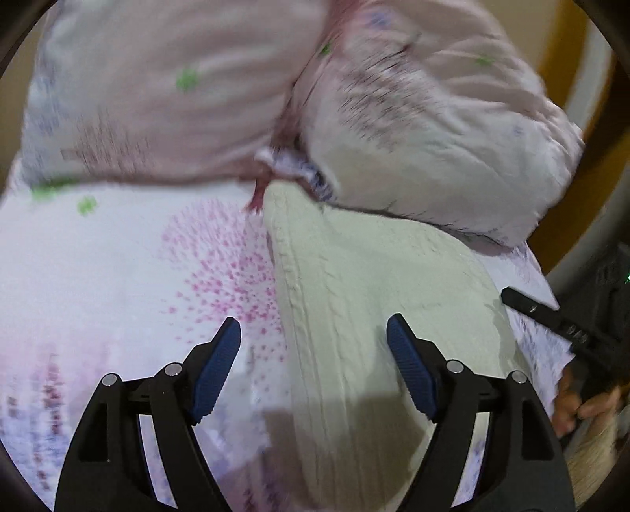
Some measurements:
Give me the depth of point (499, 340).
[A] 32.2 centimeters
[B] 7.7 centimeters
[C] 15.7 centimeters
[C]

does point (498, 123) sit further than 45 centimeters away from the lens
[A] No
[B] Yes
[A]

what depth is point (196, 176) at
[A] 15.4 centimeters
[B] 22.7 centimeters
[B]

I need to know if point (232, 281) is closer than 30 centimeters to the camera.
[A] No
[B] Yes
[B]

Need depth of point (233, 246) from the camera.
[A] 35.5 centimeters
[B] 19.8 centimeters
[B]

